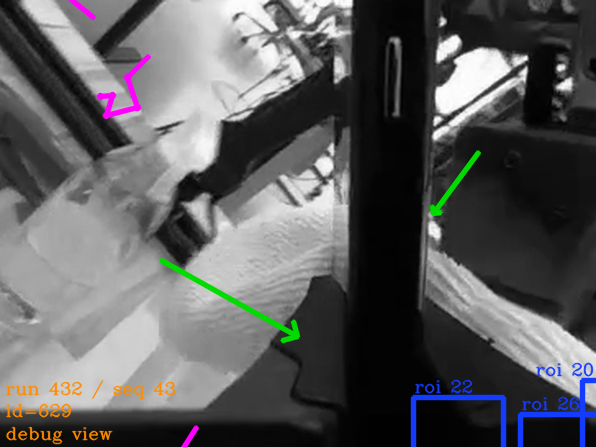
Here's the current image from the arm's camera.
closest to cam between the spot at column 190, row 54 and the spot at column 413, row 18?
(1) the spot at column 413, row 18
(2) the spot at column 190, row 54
1
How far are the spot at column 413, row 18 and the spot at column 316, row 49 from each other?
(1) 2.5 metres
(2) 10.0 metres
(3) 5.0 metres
1
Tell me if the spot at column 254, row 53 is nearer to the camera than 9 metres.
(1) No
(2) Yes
2
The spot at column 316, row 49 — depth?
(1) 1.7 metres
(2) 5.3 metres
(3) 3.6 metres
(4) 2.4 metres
4
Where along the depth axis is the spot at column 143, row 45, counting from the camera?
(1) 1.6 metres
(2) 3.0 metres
2
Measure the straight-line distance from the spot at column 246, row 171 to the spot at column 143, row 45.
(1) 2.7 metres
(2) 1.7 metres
1
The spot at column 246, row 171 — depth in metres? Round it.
0.6 metres
